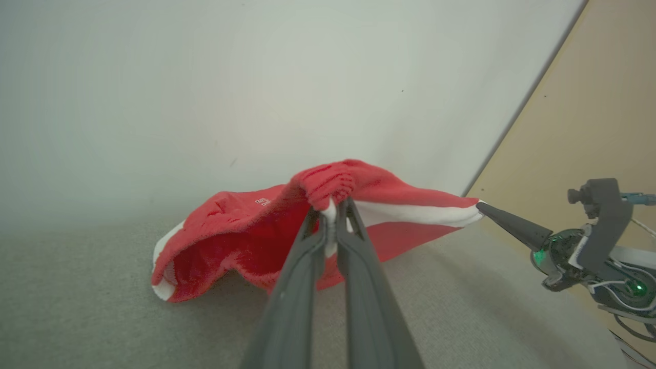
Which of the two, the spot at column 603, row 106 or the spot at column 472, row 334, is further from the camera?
spot at column 603, row 106
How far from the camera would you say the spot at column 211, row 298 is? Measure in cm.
21.7
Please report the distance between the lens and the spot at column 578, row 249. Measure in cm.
23.6
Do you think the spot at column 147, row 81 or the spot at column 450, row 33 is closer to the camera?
spot at column 147, row 81
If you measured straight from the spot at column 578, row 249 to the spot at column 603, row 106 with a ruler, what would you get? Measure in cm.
89.3
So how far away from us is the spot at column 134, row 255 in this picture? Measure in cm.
23.3
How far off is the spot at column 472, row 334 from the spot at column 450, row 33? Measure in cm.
67.1
